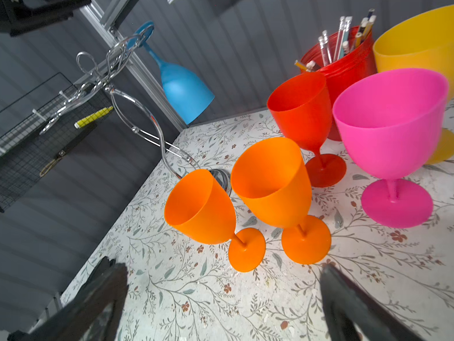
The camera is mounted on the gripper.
- Suppose the robot spins its wrist half a turn around the camera's viewing axis. Would the pink goblet at x=388, y=110 then appear left or right of the orange goblet at x=271, y=183?
Options: left | right
- left
- Suppose the pink goblet at x=388, y=110 gets nudged to the right in the picture; would it end up more centred?
Options: no | yes
- no
